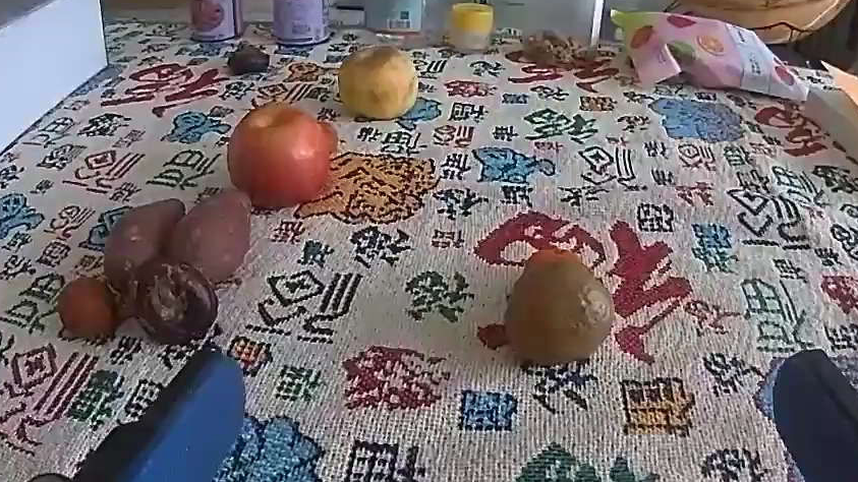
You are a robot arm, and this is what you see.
(1) in the photo, does the round brownish-green fruit at [560, 311] have to go down or up to get to the red apple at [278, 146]?
Solution: up
(2) In the robot's view, is the round brownish-green fruit at [560, 311] wider than 3 inches? Write 1 for yes and 0 for no.
Solution: 0
(3) Which direction must the round brownish-green fruit at [560, 311] be moved, horizontally, to be centred in the photograph?
Solution: left
(4) Could you check if the round brownish-green fruit at [560, 311] is to the left or right of the red apple in this image?
Solution: right
